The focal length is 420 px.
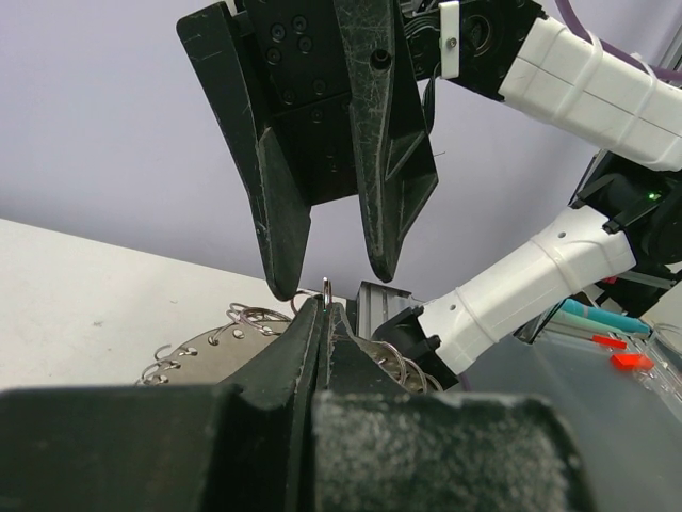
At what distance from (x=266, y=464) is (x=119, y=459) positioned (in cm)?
2.1

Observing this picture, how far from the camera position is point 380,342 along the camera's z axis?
0.428m

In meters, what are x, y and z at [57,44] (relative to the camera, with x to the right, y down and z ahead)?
(-0.401, -0.308, 0.590)

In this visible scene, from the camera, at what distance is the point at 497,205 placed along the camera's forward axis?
26.34 inches

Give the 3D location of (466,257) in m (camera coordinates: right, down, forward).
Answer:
(0.218, -0.005, 0.717)

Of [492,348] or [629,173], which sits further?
[492,348]

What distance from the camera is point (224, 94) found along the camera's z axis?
0.169 m

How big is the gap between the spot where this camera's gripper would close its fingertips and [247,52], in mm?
113

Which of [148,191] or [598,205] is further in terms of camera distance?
[148,191]

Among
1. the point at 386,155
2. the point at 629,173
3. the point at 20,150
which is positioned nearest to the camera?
the point at 386,155

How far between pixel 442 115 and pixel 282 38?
0.485 metres

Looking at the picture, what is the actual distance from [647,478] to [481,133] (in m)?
0.502

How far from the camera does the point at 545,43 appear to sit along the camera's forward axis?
25.8 cm

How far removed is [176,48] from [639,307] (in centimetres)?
147.0

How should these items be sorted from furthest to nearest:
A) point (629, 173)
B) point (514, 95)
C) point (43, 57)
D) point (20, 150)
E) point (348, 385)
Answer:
1. point (20, 150)
2. point (43, 57)
3. point (629, 173)
4. point (514, 95)
5. point (348, 385)

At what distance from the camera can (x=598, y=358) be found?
0.725 meters

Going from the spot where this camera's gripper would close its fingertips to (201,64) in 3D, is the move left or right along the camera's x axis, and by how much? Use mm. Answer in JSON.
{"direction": "left", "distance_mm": 50}

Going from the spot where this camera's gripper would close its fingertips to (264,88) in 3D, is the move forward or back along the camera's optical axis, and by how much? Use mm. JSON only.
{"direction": "forward", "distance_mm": 34}

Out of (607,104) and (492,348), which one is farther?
(492,348)

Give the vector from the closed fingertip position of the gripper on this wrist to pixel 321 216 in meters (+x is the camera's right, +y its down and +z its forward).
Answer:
(-0.024, -0.091, 0.549)

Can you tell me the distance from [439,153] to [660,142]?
346mm

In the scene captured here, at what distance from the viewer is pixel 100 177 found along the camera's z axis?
0.684 m

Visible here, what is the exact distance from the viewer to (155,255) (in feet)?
2.231

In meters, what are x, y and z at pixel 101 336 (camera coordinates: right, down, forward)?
(-0.291, 0.093, 0.510)

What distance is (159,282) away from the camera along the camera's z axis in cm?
62.4

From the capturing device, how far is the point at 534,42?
25.5 cm

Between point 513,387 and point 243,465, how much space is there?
0.646m
